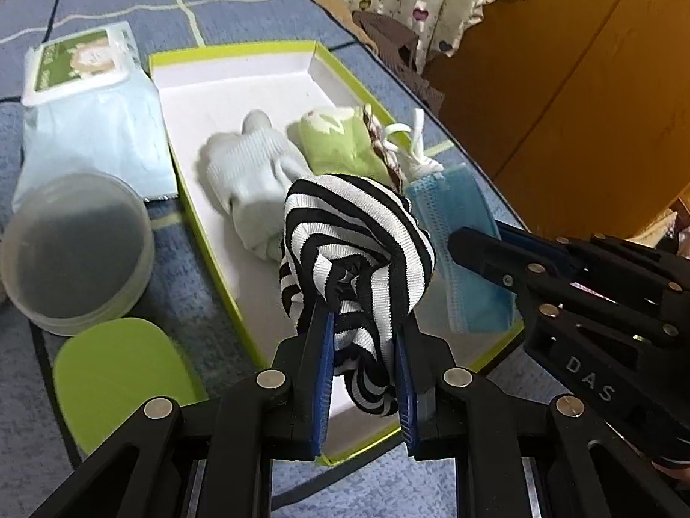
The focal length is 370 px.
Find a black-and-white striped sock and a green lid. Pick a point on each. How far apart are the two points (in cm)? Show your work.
Black-and-white striped sock: at (359, 255), depth ≈ 11.2 cm
Green lid: at (115, 364), depth ≈ 9.2 cm
Offset in the image plane ≈ 8.6 cm
Depth offset = 11.2 - 9.2 = 2.0 cm
Total distance = sqrt(offset in the image plane^2 + depth offset^2) = sqrt(8.6^2 + 2.0^2) = 8.8 cm
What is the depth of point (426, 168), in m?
0.19
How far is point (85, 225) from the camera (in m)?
0.12
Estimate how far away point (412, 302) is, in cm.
10.4
